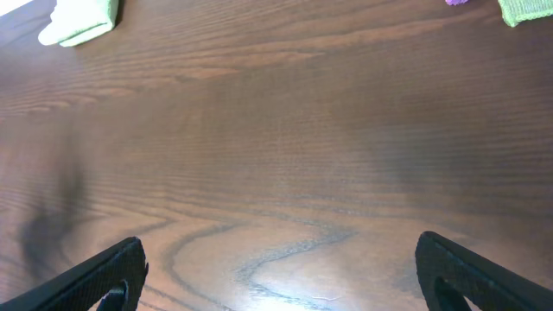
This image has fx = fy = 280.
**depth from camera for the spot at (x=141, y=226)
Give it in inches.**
12.9 inches

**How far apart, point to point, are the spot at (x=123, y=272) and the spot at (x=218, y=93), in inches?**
10.9 inches

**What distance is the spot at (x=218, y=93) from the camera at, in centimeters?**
34.0 centimeters

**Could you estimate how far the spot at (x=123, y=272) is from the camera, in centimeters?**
8.6 centimeters

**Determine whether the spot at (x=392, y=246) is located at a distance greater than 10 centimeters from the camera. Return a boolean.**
true

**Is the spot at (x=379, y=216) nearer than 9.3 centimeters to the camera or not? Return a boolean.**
false

